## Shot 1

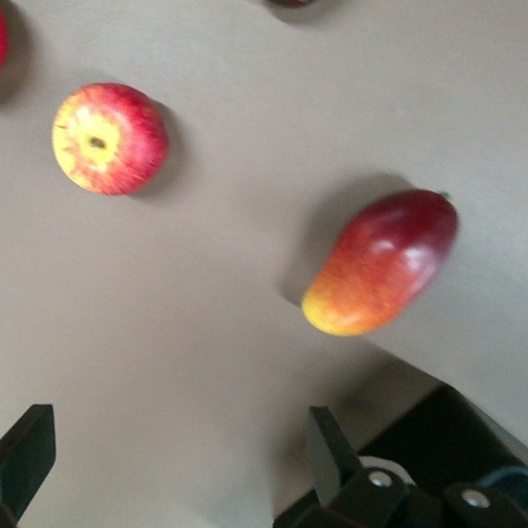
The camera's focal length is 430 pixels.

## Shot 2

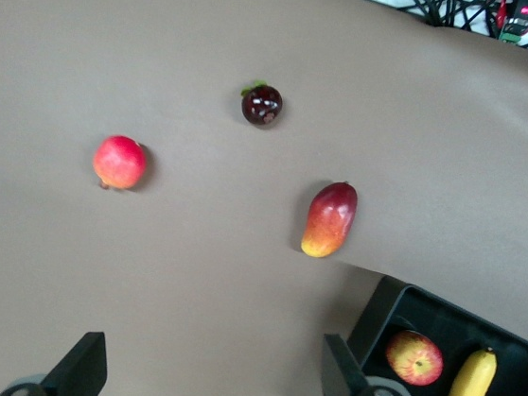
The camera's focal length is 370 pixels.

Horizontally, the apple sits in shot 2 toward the right.
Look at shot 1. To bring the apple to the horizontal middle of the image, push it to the right.
